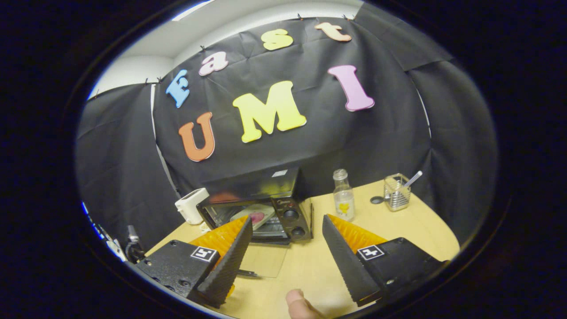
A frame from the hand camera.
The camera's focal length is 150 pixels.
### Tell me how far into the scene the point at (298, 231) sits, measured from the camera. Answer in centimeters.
34.3

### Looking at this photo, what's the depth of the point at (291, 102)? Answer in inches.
25.9

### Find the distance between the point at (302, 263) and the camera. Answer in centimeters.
28.3

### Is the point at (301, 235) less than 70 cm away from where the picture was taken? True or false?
true

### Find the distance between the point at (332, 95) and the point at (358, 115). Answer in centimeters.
17.3

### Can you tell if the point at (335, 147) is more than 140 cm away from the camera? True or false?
false

